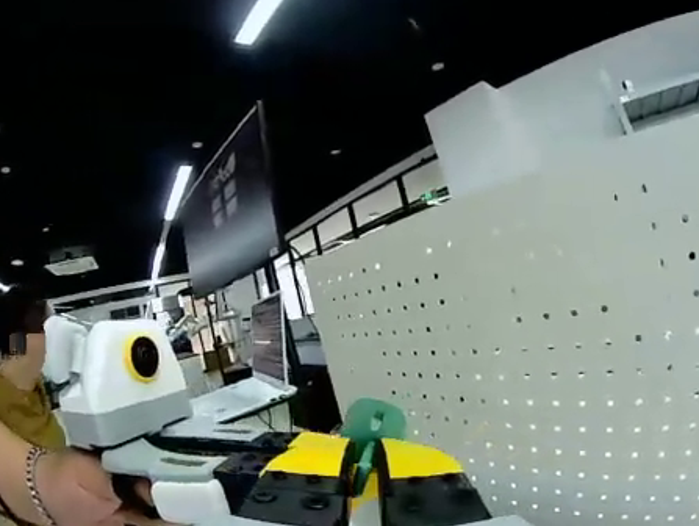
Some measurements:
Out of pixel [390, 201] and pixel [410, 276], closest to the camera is pixel [410, 276].
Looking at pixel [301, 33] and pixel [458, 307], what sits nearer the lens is pixel [458, 307].
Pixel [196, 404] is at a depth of 0.82 m.
